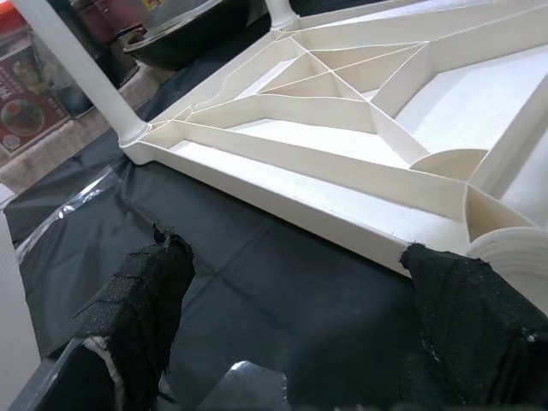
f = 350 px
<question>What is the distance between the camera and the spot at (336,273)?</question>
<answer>Approx. 23 cm</answer>
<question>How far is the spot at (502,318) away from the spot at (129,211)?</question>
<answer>Approx. 42 cm</answer>
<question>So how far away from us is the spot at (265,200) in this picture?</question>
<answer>Approx. 29 cm</answer>
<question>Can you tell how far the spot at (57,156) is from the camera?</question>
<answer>Approx. 95 cm</answer>
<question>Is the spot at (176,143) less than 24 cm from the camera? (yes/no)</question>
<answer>No</answer>
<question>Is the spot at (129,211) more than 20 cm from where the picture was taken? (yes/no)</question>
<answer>Yes</answer>
